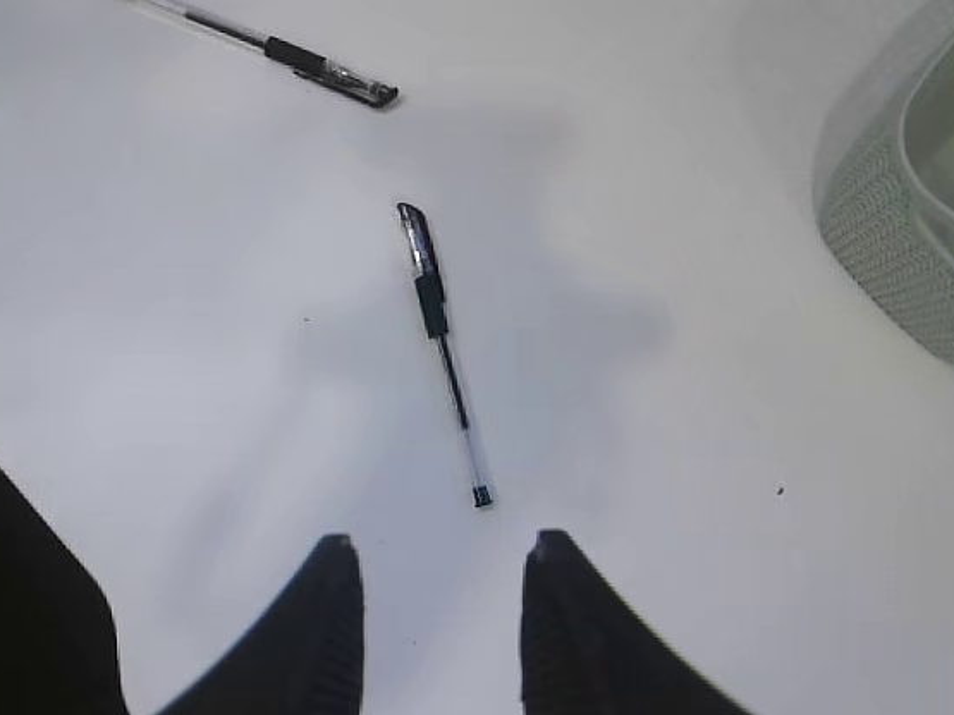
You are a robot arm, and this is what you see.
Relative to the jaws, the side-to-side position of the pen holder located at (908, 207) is 20.1 centimeters right.
